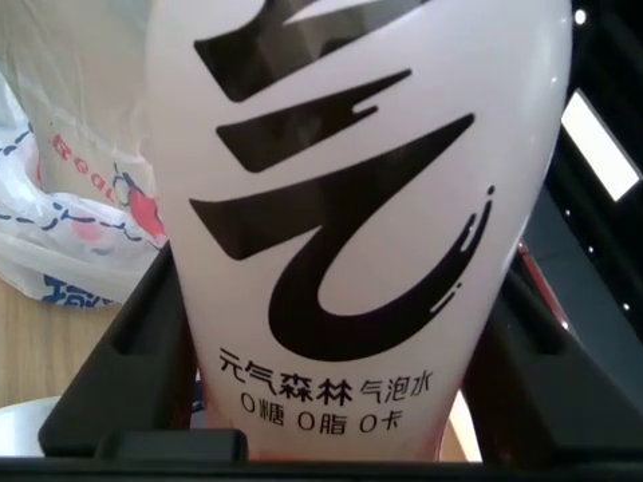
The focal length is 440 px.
Question: At what distance from the camera does pixel 535,313 appear?
Answer: 9.1 cm

Question: does pixel 430,407 exceed 20 cm in distance from the camera
Return a boolean.
Answer: False

Question: Tell me the distance from the viewpoint to pixel 504,311.
Answer: 9.3 cm

Question: How much farther off is pixel 6,52 than pixel 425,313?
Answer: 16.6 cm

Question: Pixel 356,324 — depth?
Answer: 7.0 cm

Question: i need the depth for pixel 458,301
Answer: 7.2 cm

Question: I want to know how far pixel 535,313 is from pixel 6,52.
Answer: 29.3 cm

